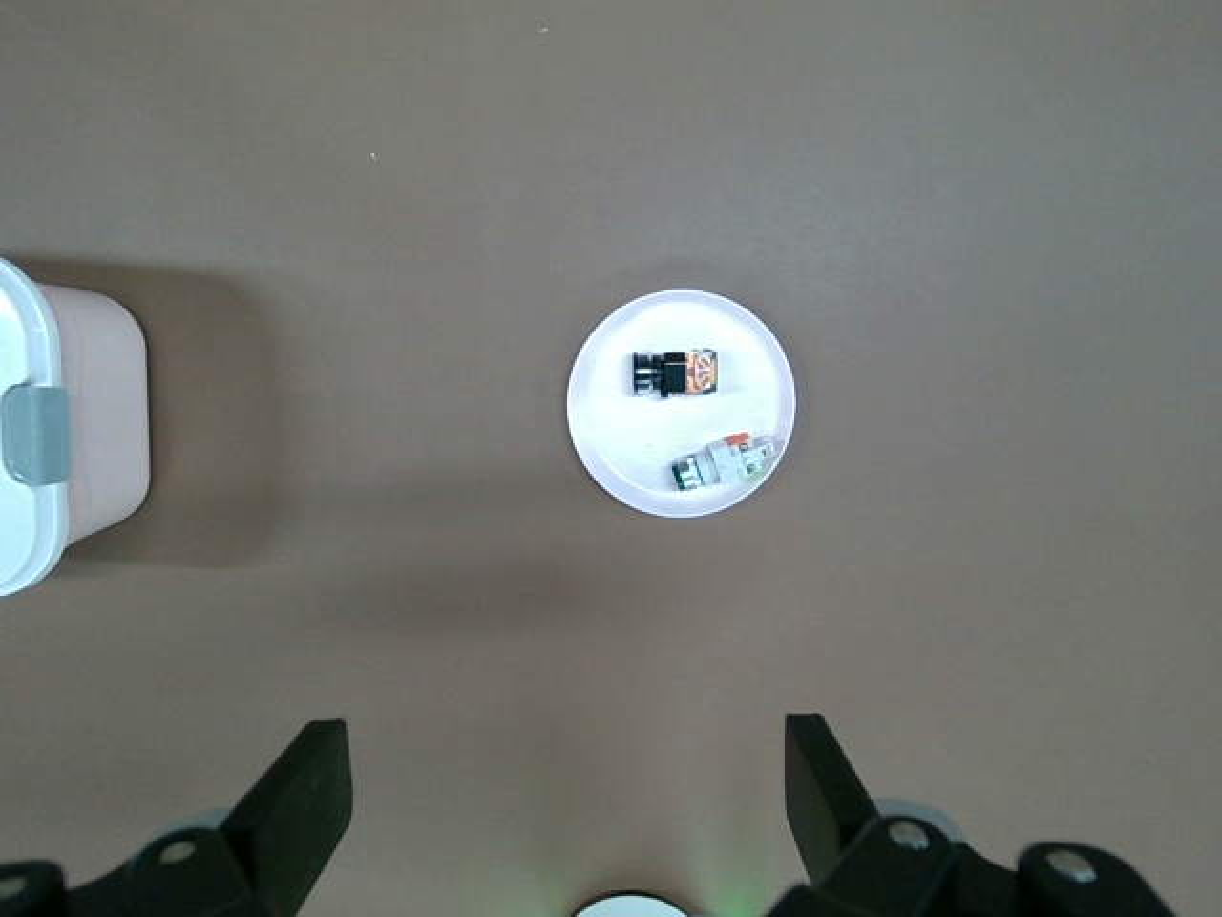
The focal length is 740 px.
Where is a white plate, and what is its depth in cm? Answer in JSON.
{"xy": [631, 438], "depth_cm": 61.5}
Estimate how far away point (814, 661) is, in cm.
64.3
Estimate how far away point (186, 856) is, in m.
0.102
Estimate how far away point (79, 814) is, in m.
0.694
